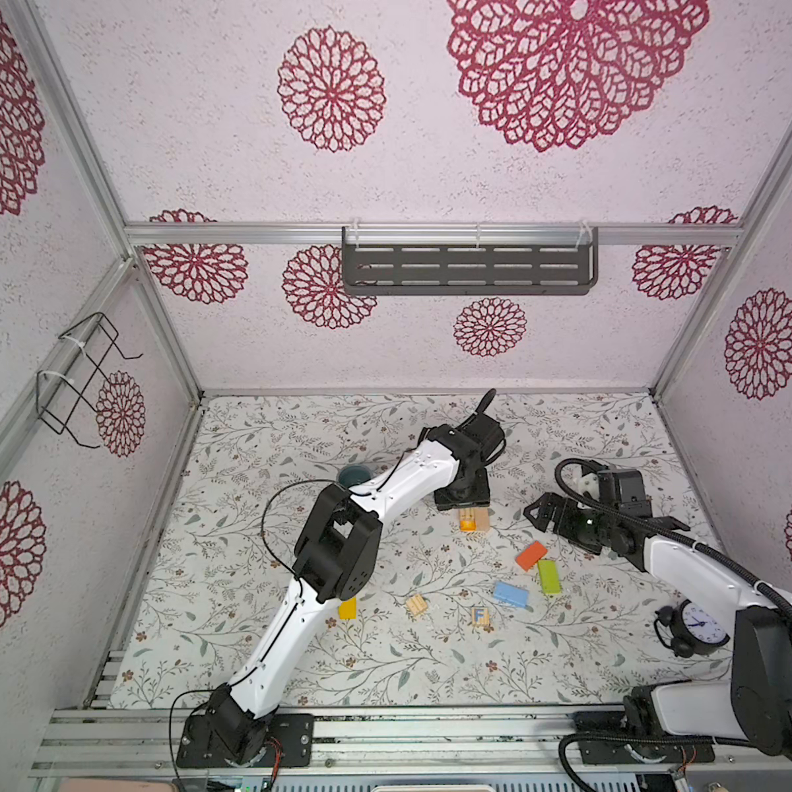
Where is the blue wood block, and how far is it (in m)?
(503, 592), 0.902 m
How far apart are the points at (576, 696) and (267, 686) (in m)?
0.495
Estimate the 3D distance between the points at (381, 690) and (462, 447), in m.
0.425
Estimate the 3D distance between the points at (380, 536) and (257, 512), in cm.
50.2
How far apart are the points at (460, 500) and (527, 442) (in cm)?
35.2
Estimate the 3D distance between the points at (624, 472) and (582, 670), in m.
0.356
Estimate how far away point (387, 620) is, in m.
0.878
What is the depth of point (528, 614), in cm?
88.7
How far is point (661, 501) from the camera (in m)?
1.038
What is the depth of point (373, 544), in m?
0.598
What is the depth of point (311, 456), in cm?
111.7
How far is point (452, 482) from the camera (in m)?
0.729
